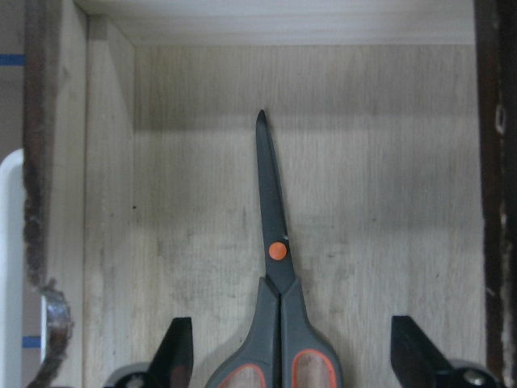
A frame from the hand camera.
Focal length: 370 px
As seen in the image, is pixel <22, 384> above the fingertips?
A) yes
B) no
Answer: B
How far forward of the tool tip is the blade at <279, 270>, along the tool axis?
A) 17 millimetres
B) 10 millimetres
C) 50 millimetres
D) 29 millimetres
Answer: C
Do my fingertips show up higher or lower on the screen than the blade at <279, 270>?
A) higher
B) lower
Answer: B
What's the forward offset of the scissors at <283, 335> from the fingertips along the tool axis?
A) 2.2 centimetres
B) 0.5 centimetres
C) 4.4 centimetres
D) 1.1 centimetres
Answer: C
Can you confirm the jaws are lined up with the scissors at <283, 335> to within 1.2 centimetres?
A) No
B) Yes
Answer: A
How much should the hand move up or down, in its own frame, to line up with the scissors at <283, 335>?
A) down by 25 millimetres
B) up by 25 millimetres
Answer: A
